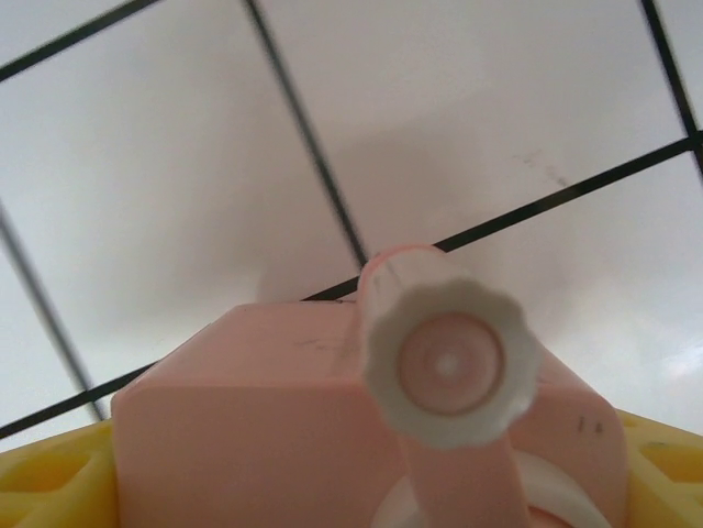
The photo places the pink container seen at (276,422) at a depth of 5.8cm.
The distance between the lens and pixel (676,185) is 12.4cm.
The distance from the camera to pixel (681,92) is 12.0cm.
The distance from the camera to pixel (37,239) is 13.5cm.
